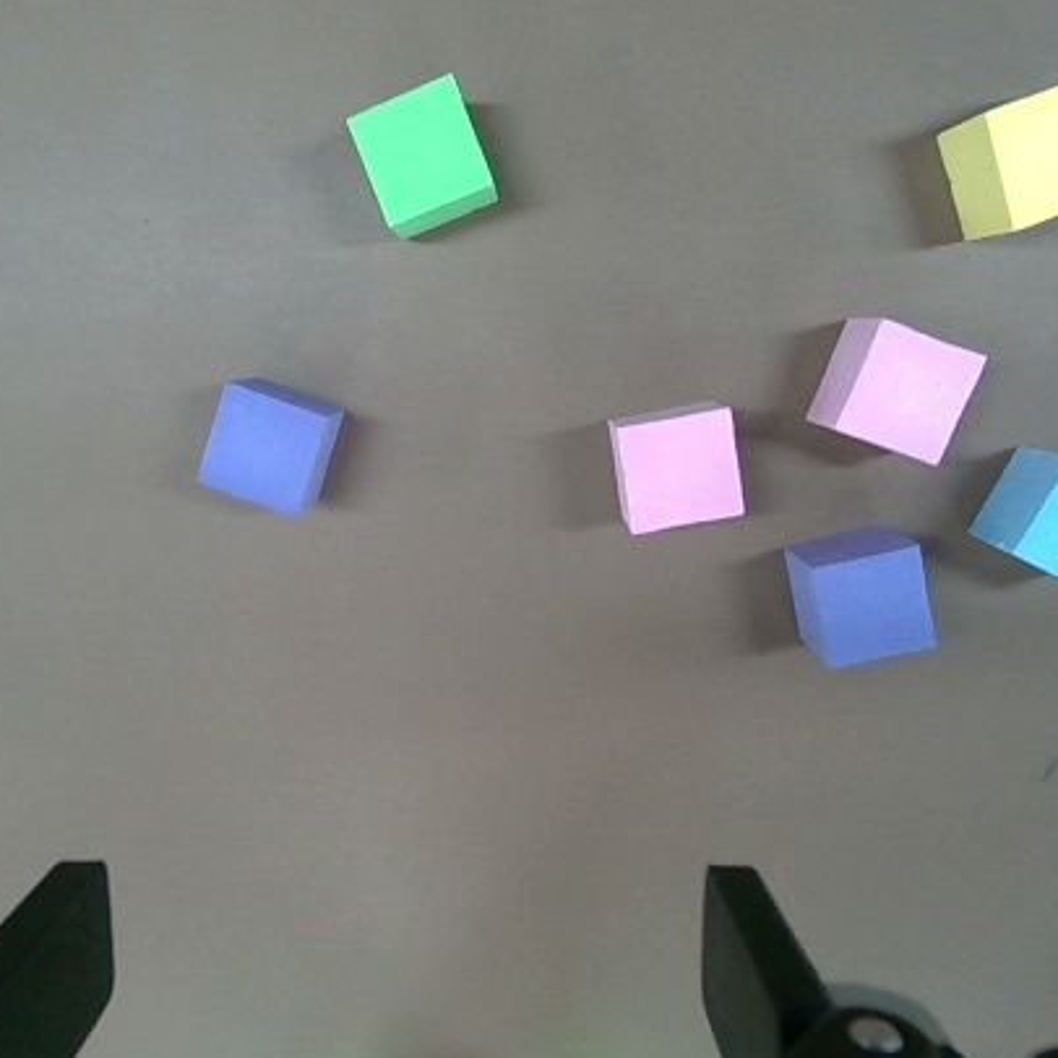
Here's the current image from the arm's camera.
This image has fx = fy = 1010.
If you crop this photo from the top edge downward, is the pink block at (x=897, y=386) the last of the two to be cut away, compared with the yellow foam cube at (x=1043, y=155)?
yes

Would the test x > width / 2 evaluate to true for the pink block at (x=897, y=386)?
yes

